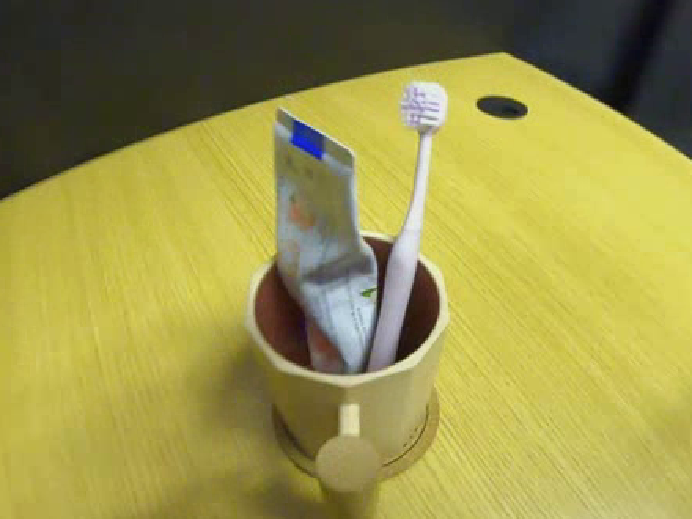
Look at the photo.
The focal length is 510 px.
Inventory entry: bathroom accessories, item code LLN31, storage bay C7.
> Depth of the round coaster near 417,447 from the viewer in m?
Somewhere near 0.24 m.
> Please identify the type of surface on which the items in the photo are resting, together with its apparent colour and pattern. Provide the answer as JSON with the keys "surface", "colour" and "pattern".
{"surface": "table", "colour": "yellow", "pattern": "wood grain"}
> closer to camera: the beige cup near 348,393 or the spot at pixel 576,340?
Looks like the beige cup near 348,393.
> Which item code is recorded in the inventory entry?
The recorded item code is LLN31.
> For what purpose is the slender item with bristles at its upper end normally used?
Brushing teeth.
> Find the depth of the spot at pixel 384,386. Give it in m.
It's roughly 0.16 m from the lens.
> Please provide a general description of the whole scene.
A beige, faceted cup with a reddish-brown interior stands on a round coaster on a yellowish, wood-grained table. It holds a partly squeezed tube of toothpaste and a pale toothbrush with white and purple bristles. A round black opening is visible in the tabletop, and the background is dark.
